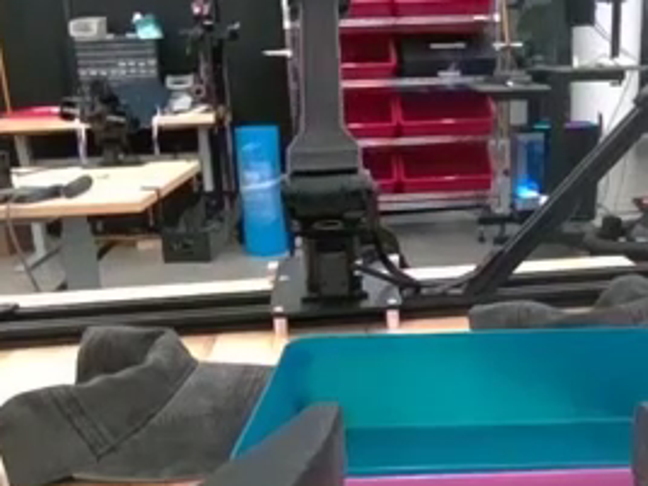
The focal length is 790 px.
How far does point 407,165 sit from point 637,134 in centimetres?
338.7

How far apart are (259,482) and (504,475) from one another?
0.29 metres

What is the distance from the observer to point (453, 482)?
0.34m

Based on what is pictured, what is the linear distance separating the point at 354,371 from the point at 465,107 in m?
3.67

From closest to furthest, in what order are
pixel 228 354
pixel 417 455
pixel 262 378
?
pixel 417 455 < pixel 262 378 < pixel 228 354

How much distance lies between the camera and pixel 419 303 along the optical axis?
0.80m

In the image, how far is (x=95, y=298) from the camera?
0.89 metres

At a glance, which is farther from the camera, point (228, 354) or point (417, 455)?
point (228, 354)

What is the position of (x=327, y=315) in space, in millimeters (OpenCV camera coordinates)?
(6, 74, 788)

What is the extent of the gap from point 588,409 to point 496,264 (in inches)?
11.76

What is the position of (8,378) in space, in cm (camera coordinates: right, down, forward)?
(-27.0, 11.9, 70.7)

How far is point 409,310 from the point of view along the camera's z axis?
80.1 cm

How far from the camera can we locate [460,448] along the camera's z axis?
0.39 m

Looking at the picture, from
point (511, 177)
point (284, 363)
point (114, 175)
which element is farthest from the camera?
point (511, 177)

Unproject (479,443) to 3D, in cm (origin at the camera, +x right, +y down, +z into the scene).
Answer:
(8.0, 10.3, 38.9)

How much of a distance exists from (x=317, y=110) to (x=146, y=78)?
315.0 cm

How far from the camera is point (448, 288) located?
81.9 cm

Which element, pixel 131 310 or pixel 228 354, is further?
pixel 131 310

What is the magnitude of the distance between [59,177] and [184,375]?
2.09m

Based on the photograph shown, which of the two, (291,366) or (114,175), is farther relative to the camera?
(114,175)

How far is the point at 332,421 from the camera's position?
98 millimetres

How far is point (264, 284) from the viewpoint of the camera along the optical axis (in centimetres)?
91.1

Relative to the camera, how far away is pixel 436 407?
0.54 meters
